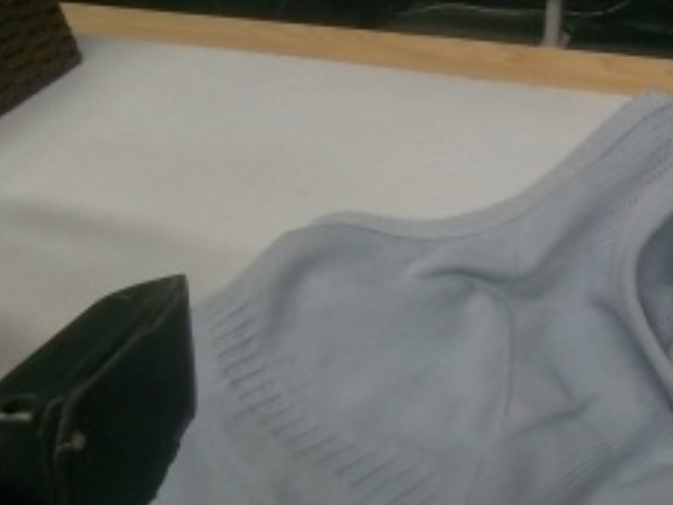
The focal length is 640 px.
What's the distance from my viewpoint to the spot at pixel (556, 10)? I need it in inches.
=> ~64.8 inches
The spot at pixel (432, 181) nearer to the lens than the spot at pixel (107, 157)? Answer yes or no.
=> yes
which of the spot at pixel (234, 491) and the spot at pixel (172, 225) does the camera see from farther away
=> the spot at pixel (172, 225)
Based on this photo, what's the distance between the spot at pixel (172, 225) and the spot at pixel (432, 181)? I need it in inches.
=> ~5.8 inches
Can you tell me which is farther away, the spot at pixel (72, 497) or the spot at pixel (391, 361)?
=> the spot at pixel (391, 361)
